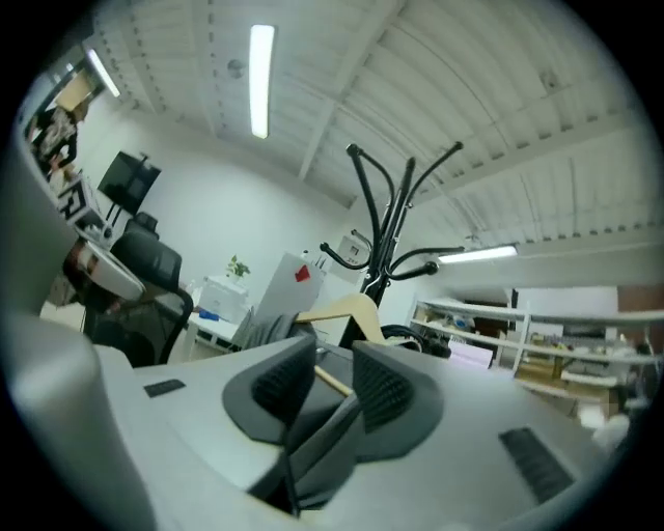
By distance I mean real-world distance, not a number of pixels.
**Question:** Please compute the straight-line distance between the point at (324, 137) and the point at (452, 222).
**Answer:** 2.10 meters

**Question:** Please compute the straight-line distance between the point at (422, 229) and the point at (292, 173).
**Answer:** 2.34 meters

**Question:** Please compute the straight-line distance between the point at (336, 241) and the point at (423, 319).
**Answer:** 2.19 meters

